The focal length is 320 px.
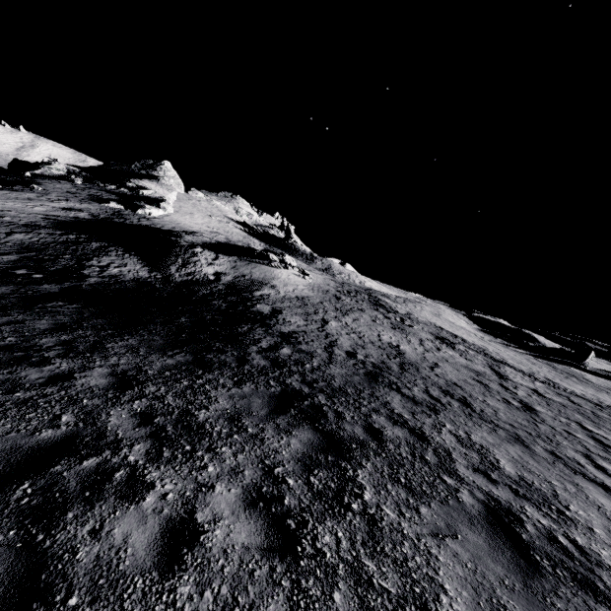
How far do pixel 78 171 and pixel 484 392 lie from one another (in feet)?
219

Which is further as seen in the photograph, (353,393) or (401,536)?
(353,393)

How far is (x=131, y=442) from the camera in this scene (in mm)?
4281

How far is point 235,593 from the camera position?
2.66 metres

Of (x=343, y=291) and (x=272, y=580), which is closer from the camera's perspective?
(x=272, y=580)

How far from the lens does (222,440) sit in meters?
4.85

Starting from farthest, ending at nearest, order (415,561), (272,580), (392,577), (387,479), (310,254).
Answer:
1. (310,254)
2. (387,479)
3. (415,561)
4. (392,577)
5. (272,580)

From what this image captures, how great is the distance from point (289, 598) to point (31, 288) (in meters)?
15.2

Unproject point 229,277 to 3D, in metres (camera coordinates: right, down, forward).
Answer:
(-5.78, -2.13, 23.97)

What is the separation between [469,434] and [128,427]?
7.09 m

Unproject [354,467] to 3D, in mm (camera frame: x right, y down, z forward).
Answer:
(760, 2516, 4919)

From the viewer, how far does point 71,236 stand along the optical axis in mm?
23094

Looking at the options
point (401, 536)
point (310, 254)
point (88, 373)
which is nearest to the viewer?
point (401, 536)

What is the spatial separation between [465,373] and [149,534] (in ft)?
46.3

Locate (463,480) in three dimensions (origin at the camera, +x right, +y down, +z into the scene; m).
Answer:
(2.63, 2.91, 5.25)

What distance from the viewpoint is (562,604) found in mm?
3294

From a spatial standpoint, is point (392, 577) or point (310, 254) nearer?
point (392, 577)

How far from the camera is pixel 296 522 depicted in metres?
3.57

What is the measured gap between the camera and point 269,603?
2645 mm

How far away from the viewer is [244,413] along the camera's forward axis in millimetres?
5877

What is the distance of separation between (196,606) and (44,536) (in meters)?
1.47

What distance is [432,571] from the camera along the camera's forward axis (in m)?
3.34

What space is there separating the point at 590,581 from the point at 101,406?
271 inches
